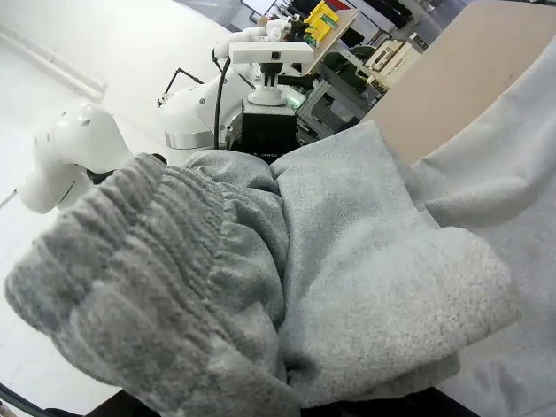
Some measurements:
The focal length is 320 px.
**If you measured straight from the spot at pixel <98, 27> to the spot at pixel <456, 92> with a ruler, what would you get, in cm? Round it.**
452

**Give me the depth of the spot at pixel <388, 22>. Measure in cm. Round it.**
360

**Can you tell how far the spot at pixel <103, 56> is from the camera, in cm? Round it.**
353

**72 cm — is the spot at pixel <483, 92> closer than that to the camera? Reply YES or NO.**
YES

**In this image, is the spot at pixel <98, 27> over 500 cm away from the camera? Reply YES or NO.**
NO

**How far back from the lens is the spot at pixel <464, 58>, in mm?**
443

